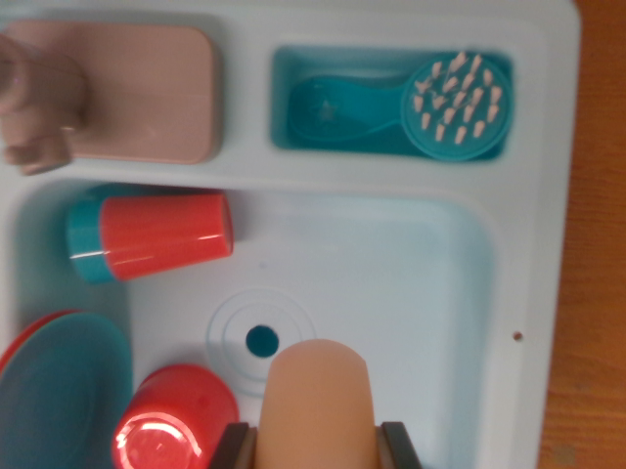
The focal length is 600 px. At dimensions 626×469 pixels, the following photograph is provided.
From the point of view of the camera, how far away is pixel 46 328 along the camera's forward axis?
259mm

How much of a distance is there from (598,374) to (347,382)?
24.5 cm

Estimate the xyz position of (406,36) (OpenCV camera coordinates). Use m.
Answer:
(0.033, -0.077, 0.225)

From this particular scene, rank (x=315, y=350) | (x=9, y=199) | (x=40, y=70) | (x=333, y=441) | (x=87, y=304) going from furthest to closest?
(x=87, y=304), (x=9, y=199), (x=40, y=70), (x=315, y=350), (x=333, y=441)

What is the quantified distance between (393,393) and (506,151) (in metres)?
0.145

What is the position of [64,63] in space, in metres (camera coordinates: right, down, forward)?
(-0.088, -0.062, 0.210)

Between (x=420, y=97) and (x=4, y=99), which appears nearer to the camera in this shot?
(x=4, y=99)

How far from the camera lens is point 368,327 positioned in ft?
1.014

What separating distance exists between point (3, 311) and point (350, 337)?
0.162 metres

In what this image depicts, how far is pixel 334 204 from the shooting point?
11.82 inches

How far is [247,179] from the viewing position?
0.239m

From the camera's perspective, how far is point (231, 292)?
0.312 m

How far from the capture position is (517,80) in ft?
0.736

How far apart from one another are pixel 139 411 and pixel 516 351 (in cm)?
17.3

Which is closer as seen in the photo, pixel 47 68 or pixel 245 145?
pixel 47 68

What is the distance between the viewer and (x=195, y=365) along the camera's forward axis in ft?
1.038

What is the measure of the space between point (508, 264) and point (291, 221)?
0.367ft

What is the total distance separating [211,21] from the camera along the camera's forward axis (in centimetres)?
22.9

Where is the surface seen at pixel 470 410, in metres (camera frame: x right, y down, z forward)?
(0.068, 0.075, 0.266)

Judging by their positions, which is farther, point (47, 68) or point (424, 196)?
point (424, 196)

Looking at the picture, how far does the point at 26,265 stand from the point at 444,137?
18.5cm

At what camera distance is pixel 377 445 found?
137 mm

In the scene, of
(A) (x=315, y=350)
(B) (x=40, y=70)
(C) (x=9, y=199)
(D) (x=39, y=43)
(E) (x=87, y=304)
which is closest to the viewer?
(A) (x=315, y=350)
